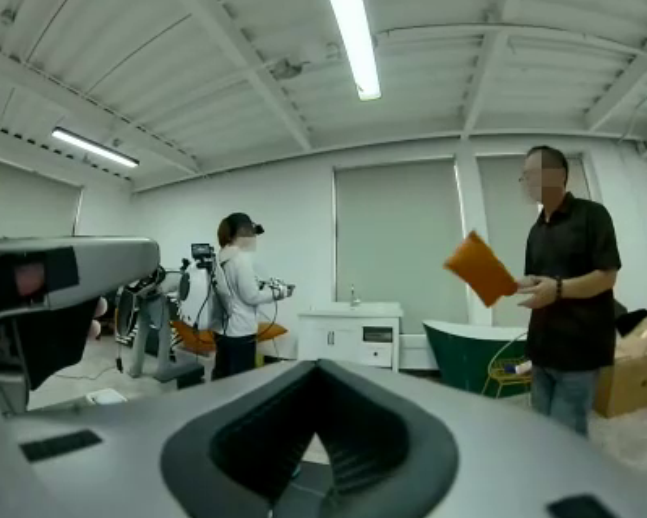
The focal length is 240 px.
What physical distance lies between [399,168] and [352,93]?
107.0cm

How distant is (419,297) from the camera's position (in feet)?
8.389

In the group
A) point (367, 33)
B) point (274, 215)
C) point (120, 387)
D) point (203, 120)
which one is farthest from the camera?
point (274, 215)

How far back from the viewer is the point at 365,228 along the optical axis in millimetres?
2784

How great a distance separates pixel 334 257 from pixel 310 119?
156.7 cm

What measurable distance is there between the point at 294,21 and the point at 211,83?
36.17 inches

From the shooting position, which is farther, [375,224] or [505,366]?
[375,224]

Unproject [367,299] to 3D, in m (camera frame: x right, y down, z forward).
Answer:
(0.489, 0.456, 2.709)

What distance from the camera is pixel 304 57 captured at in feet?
4.138

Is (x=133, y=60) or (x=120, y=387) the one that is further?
(x=120, y=387)

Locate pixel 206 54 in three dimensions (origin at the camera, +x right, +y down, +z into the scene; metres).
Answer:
(-0.903, -1.579, 1.415)

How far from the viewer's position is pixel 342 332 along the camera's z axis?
2.189 metres

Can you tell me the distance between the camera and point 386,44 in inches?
55.59

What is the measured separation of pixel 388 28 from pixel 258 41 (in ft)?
3.088

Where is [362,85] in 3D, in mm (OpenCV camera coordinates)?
(291, -1249, 1514)

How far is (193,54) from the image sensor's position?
1387mm

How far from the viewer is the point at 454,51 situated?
1388mm

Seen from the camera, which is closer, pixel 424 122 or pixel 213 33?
pixel 213 33

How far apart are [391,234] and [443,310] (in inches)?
39.68

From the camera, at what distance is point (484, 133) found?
7.746 ft

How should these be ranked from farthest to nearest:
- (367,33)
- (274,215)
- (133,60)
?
1. (274,215)
2. (133,60)
3. (367,33)

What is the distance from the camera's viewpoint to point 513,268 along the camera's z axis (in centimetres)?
227.3

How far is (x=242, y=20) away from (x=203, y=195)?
2.670 metres
